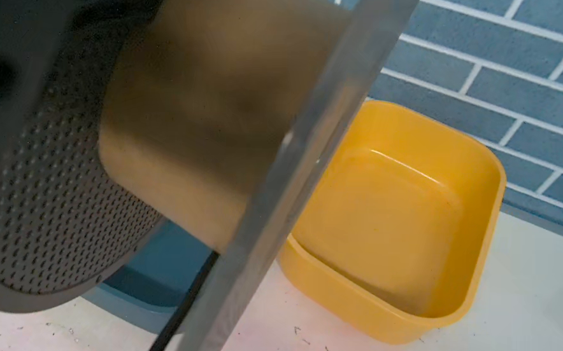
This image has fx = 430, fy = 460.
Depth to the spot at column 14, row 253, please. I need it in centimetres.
10.8 cm
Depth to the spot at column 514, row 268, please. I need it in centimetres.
49.4 cm
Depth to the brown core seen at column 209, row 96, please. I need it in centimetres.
11.6 cm
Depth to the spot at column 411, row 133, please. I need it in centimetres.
52.7 cm
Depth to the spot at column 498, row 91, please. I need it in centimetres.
50.3 cm
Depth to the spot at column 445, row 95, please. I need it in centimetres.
52.3 cm
